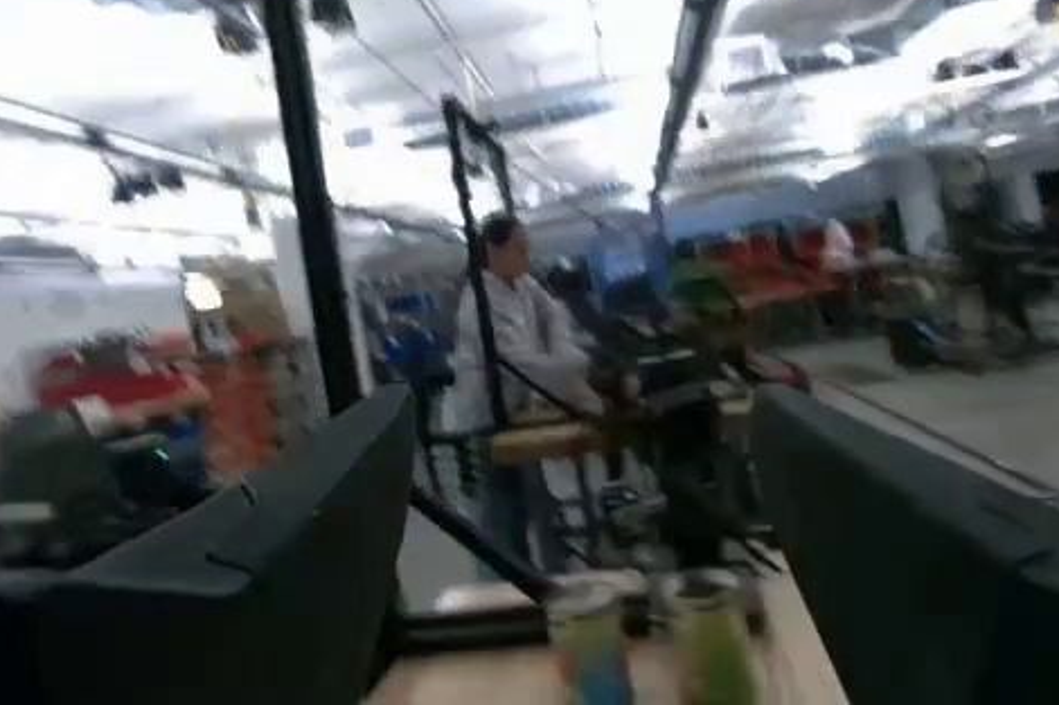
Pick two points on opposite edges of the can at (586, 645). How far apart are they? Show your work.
Real size ≈ 6.5 cm
Edge pixels: (553, 650), (625, 640)
Size in the image = √((625 - 553)² + (650 - 640)²) = 73 px
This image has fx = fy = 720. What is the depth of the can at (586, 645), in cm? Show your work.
Depth = focal length × real size / size in the image = 720 × 6.5 / 73 = 64.1 cm
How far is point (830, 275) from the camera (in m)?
5.760
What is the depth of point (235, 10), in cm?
348.5
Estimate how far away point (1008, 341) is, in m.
5.624
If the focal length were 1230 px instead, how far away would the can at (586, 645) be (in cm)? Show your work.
Depth = focal length × real size / size in the image = 1230 × 6.5 / 73 = 109.5 cm
